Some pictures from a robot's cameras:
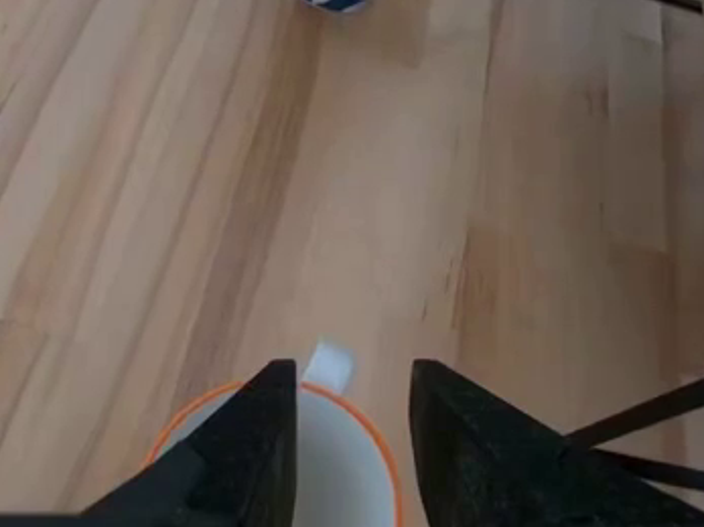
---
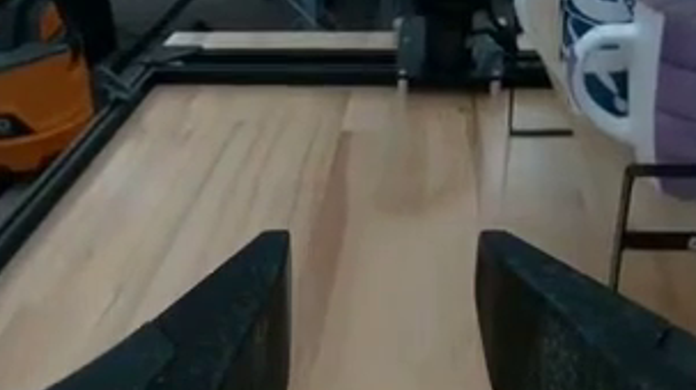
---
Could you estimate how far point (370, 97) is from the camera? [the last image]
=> 874 millimetres
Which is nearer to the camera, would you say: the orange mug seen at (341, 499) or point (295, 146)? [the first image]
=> the orange mug seen at (341, 499)
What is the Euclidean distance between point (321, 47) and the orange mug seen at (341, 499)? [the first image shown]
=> 314 millimetres
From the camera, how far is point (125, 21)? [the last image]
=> 3818 millimetres
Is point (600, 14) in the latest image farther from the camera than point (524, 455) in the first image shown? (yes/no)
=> yes
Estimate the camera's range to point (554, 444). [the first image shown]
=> 76 millimetres
